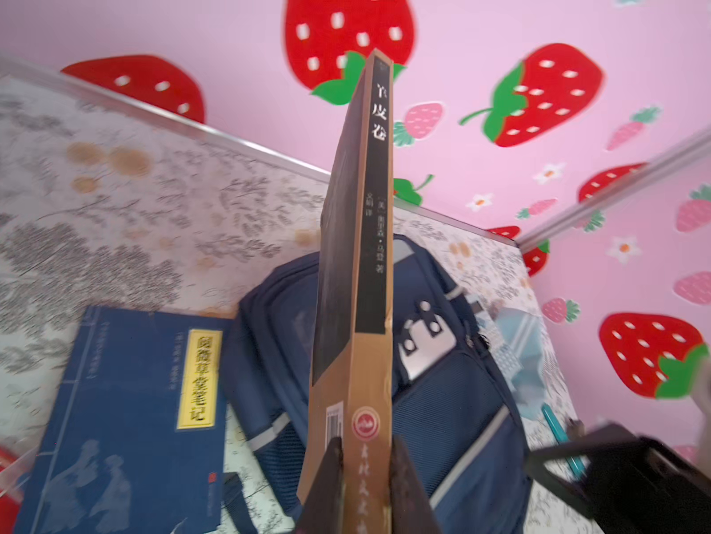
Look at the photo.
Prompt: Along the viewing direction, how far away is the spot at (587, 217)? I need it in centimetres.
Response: 75.2

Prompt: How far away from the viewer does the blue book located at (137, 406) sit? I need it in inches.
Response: 10.6

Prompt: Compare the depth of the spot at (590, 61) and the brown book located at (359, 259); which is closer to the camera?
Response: brown book located at (359, 259)

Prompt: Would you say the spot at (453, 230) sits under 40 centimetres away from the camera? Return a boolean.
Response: False

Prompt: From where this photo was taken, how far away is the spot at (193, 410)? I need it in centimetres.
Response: 28.9

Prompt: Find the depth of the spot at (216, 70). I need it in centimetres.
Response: 40.8

